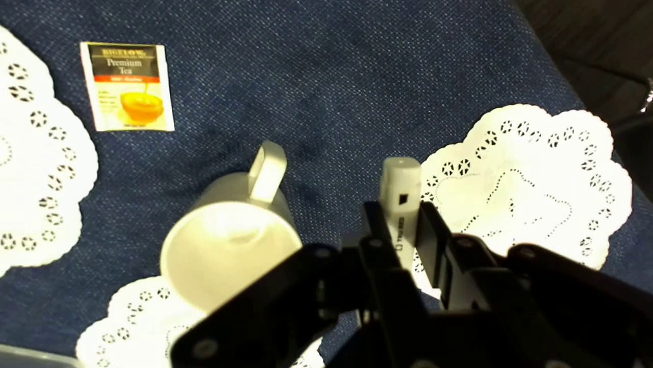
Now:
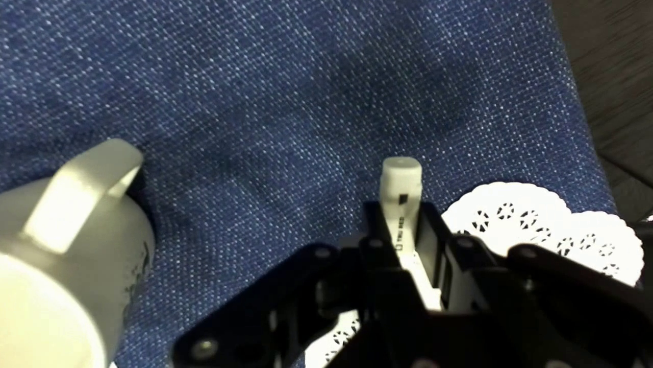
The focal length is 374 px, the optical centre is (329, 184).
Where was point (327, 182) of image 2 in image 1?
[384, 138]
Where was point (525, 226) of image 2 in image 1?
[522, 133]
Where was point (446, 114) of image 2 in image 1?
[451, 73]
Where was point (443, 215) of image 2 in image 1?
[464, 141]
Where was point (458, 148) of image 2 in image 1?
[464, 93]
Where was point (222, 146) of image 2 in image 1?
[316, 132]
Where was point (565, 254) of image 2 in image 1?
[555, 147]
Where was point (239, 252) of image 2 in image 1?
[338, 198]
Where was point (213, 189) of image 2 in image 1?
[315, 160]
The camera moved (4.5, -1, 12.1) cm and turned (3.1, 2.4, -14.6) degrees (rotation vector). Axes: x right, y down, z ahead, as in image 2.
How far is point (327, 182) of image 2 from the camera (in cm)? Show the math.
In image 1: (384, 138)
Lens distortion: small
Corrected for the turn = (384, 138) rotated by (-3.1, -2.4, 14.6) degrees = (375, 172)
Shift in x = 375 - 327 = 48 px
Pixels from centre = 375 - 329 = 46 px
Depth = (focal length * move right - pixels from centre * move ahead) / shift = (374 * 4.5 - 46 * 12.1) / 48 = (1683 - 556.6) / 48 = 1126.4 / 48 = 23.5 cm
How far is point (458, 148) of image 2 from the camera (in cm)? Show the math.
In image 1: (464, 93)
Lens distortion: small
Corrected for the turn = (464, 93) rotated by (-3.1, -2.4, 14.6) degrees = (461, 149)
Shift in x = 461 - 458 = 3 px, too small to triangulate
Estimated depth ≈ 23.1 cm
